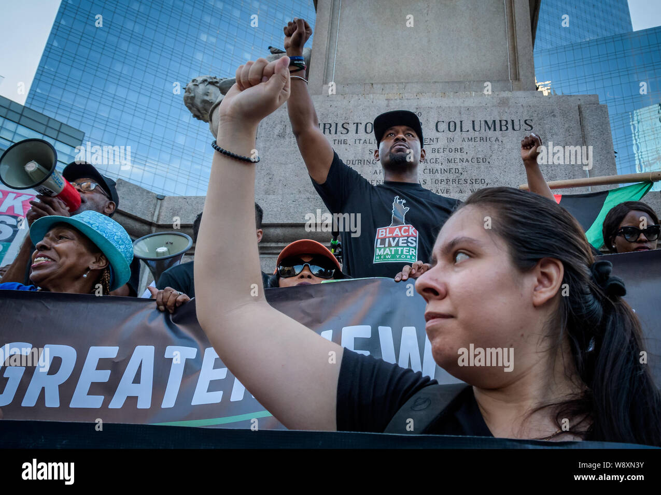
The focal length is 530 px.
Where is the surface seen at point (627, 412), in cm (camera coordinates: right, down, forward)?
(70, 39, 125)

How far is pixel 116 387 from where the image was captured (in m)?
2.66

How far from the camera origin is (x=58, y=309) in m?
2.92

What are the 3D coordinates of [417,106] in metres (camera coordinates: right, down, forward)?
(1.11, -1.79, 6.77)

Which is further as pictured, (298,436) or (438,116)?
(438,116)

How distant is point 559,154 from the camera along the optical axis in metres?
6.34

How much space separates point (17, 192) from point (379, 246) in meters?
5.59

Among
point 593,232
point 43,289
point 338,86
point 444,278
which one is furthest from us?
point 338,86

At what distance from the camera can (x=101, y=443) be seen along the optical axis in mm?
947

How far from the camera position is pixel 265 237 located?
5.62 m

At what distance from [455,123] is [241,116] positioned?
221 inches

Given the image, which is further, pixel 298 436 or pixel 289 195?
pixel 289 195

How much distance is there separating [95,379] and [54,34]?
3391 inches

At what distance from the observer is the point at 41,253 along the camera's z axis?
3266 mm

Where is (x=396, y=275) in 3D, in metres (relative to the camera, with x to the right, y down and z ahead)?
(0.37, 0.16, 2.98)

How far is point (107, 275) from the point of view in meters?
3.46

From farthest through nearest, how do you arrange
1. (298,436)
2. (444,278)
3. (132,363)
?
(132,363)
(444,278)
(298,436)

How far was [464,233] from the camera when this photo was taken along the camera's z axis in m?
1.49

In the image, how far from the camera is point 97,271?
3429 millimetres

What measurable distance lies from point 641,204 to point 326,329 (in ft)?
9.07

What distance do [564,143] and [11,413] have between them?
611 cm

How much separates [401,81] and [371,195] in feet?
15.0

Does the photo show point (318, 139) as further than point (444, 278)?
Yes
